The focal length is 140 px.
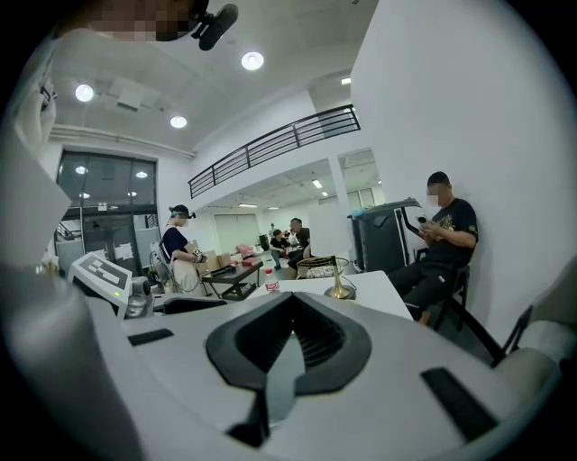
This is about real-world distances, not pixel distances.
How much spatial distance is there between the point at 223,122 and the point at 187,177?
2556mm

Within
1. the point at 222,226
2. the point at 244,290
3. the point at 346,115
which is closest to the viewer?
the point at 244,290

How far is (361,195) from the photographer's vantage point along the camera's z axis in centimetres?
600.7

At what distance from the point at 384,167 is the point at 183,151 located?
6.394m

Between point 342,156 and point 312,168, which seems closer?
point 342,156

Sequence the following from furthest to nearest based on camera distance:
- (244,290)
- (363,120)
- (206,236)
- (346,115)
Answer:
(206,236) > (346,115) > (363,120) > (244,290)

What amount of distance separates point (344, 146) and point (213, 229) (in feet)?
18.554

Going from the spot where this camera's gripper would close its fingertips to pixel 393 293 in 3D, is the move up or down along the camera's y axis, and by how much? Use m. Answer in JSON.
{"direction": "down", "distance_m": 0.185}

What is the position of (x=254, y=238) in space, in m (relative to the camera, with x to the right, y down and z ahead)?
(-1.962, 0.439, 7.277)

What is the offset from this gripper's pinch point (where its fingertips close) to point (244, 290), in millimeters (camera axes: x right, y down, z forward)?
(-570, 704, 1479)

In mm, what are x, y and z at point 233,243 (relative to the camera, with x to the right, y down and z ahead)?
(-2745, 651, 6303)

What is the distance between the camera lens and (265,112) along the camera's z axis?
3302mm

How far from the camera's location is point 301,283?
72.8 cm

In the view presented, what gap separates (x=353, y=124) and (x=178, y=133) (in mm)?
5743

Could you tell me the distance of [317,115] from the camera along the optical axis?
9.060 ft

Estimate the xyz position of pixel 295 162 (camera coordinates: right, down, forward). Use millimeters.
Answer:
(103, -1577, 2991)

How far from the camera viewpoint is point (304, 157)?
2.906 m

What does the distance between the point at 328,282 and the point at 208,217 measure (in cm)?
601.4

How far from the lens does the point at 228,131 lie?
3800mm

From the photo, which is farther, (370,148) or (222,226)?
(222,226)

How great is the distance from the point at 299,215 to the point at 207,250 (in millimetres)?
4326

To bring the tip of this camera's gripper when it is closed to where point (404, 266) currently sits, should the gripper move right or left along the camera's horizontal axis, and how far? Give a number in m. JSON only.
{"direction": "right", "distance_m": 1.112}

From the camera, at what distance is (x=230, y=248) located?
609.2 centimetres

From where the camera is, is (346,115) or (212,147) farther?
(212,147)

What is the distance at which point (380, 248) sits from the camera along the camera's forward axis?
1.179 meters

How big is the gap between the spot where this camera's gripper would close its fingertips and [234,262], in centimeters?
192.6

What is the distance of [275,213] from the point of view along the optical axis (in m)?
6.696
